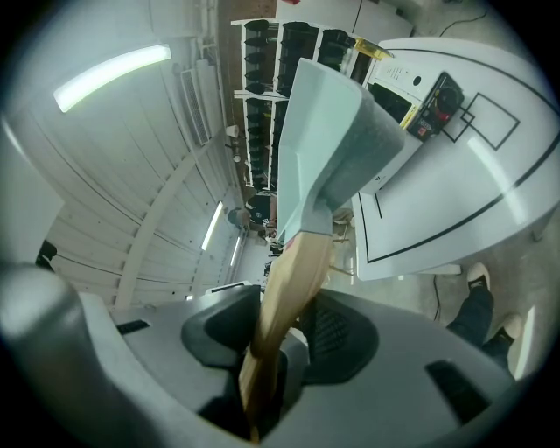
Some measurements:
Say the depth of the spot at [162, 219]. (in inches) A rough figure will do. About 60in from the camera.
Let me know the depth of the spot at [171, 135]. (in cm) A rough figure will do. It's about 129cm away.
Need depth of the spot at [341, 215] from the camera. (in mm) Somewhere near 1593mm.
